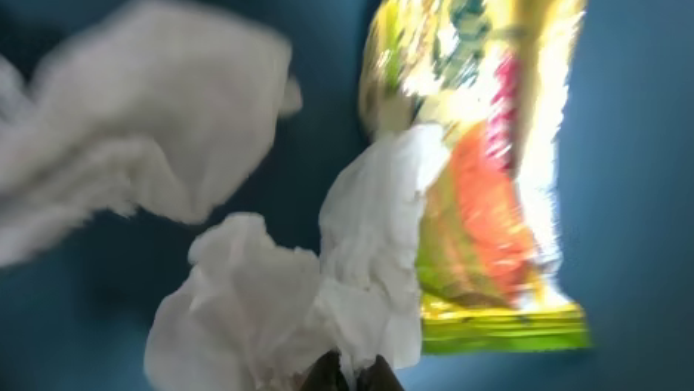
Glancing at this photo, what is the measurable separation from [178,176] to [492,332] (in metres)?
0.086

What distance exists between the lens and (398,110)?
12.3 centimetres

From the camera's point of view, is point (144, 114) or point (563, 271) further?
point (563, 271)

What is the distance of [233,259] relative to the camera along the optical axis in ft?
0.335

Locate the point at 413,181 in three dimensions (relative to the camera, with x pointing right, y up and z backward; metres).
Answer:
(0.016, 0.003, -0.116)

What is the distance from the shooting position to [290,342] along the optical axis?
9.7 cm

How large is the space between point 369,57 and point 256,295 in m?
0.067

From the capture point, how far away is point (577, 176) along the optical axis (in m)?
0.131

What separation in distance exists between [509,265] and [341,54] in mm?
72

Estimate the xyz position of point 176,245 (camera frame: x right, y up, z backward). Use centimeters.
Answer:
(-4.2, -1.2, -11.9)

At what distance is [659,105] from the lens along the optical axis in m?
0.117

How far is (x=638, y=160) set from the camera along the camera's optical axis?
0.122 m

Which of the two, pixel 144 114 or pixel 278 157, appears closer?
pixel 144 114

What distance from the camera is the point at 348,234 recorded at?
0.356 feet

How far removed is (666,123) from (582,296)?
0.160 feet

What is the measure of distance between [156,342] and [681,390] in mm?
117

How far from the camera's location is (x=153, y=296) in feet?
0.392

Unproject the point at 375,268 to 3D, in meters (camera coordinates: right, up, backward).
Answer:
(0.006, -0.017, -0.109)

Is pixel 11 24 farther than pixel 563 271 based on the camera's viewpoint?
No

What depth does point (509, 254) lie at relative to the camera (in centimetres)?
12.4
